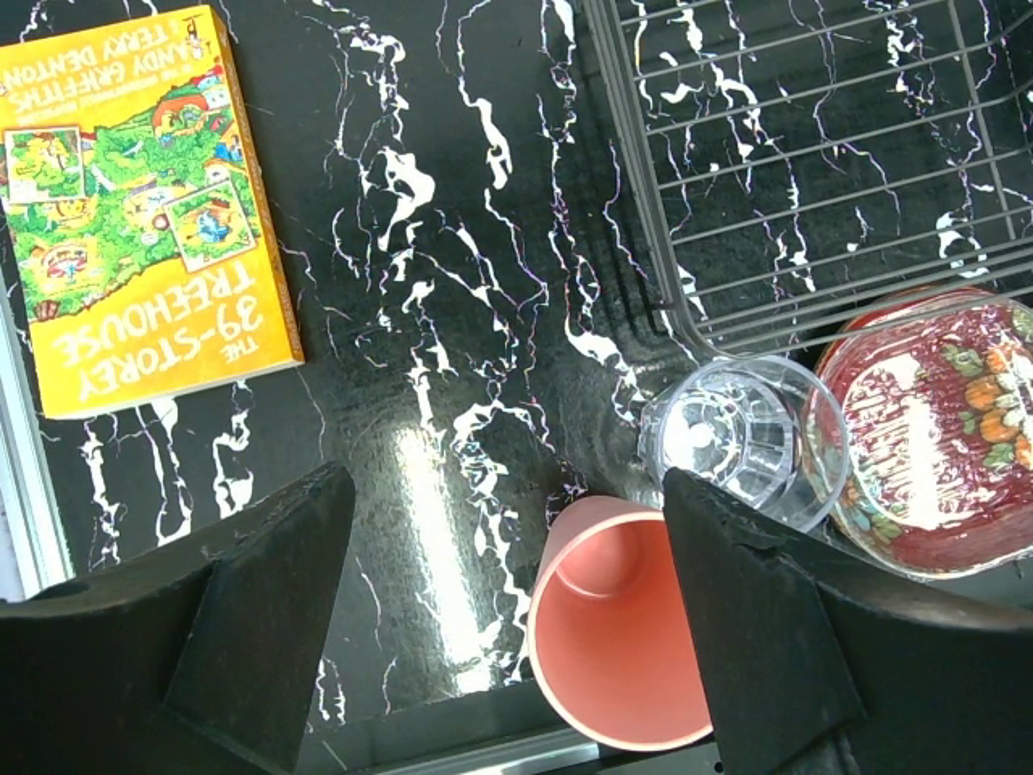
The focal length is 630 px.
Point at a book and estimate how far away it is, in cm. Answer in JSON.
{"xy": [155, 294], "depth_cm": 33.1}
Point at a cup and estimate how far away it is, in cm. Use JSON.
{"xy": [615, 666], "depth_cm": 26.9}
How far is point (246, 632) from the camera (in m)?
0.09
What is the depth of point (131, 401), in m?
0.33
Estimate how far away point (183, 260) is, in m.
0.33
